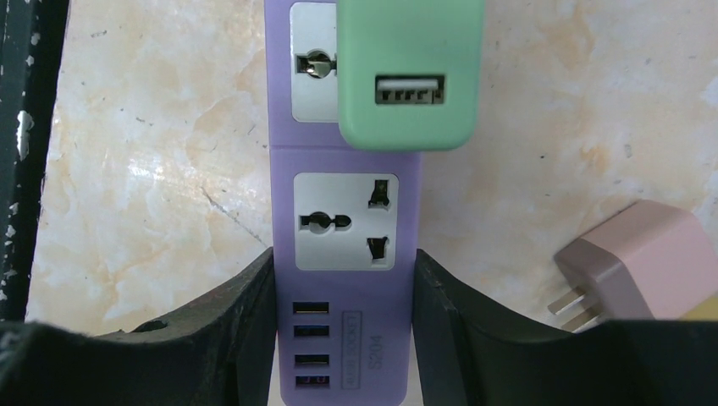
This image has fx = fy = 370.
Q1. Need the farther of the surface at [695, 27] and the green plug at [411, 76] from the camera.
A1. the surface at [695, 27]

Q2. Straight-line distance, the surface at [687, 150] to the surface at [406, 76] in mm?
A2. 157 millimetres

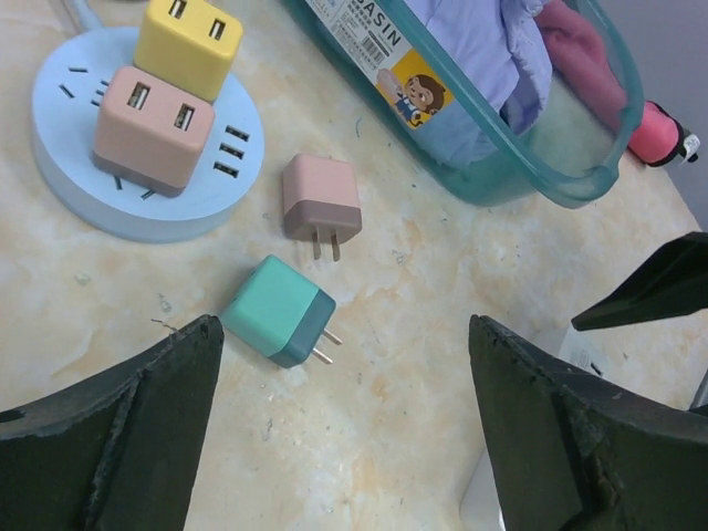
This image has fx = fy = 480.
Q3. Need the farther of the surface at [512, 470] and the yellow plug at [188, 44] from the camera.
A3. the yellow plug at [188, 44]

Q4. Straight-line distance, the round blue socket at [77, 166] to the yellow plug at [188, 44] in mm?
A4. 72 millimetres

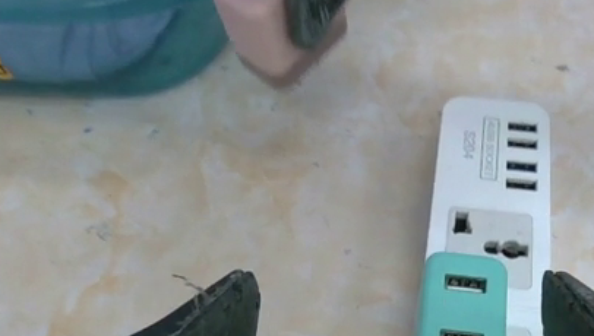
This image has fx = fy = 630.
Q5. Need the farther of the pink plug at [258, 9] and the surface at [198, 216] from the camera.
A5. the surface at [198, 216]

Q6. Straight-line distance, the socket at [495, 184] to the teal plug at [458, 335] in mm?
A6. 97 millimetres

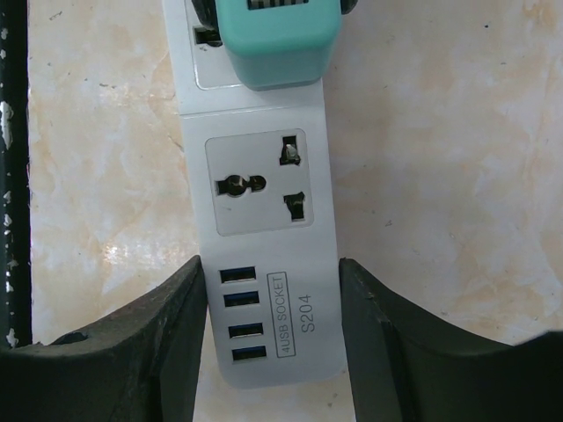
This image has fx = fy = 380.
Q7. Need the farther of the bench at [487, 177] and the white socket strip at [259, 203] from the camera.
A7. the bench

Q8. Straight-line distance, the white socket strip at [259, 203] to the bench at [487, 177] in mm?
A8. 104 millimetres

